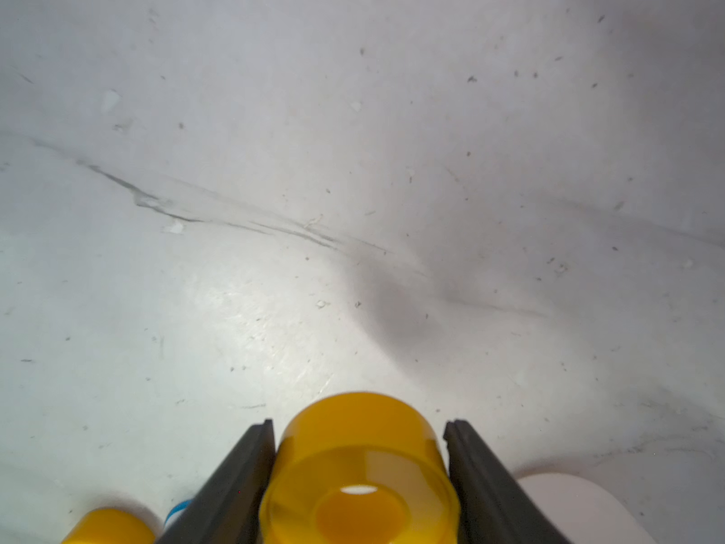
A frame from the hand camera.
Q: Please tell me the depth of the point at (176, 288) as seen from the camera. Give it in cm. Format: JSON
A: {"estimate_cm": 14.9}
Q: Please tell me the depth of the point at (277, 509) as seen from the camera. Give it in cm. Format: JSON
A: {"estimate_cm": 8.1}
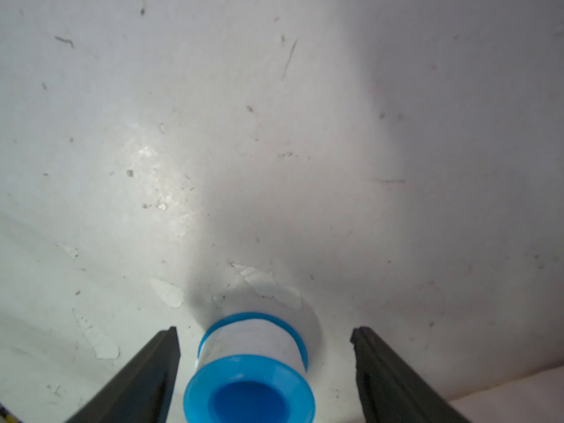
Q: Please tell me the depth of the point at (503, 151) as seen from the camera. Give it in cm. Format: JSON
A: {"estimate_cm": 9.4}
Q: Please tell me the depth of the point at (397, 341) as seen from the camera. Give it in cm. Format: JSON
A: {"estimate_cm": 12.0}
